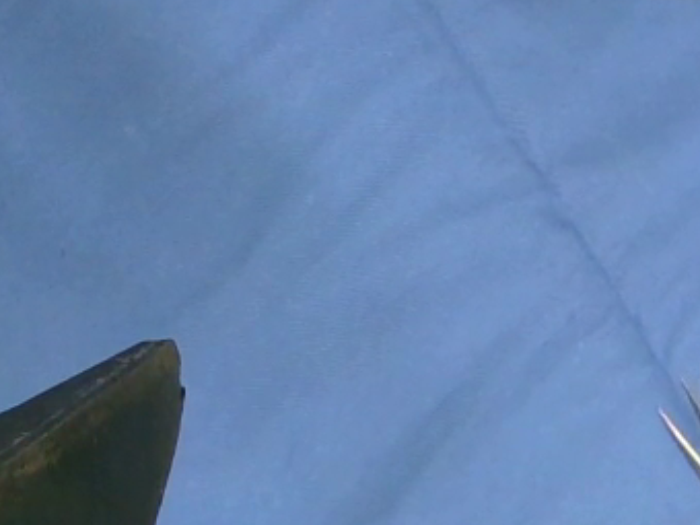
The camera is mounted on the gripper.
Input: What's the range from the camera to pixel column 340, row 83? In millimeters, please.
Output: 257 millimeters.
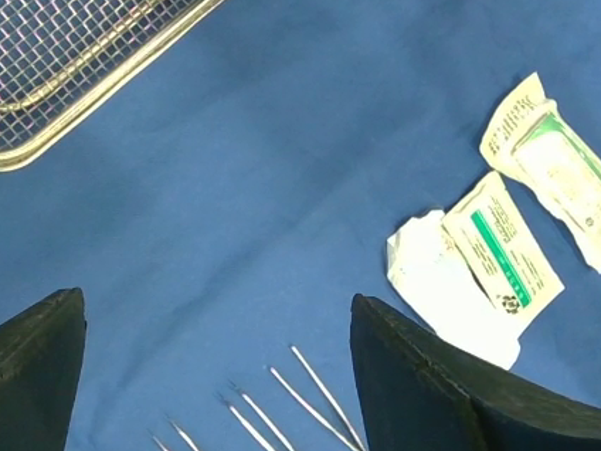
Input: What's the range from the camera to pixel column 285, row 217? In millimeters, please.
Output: 314 millimeters.
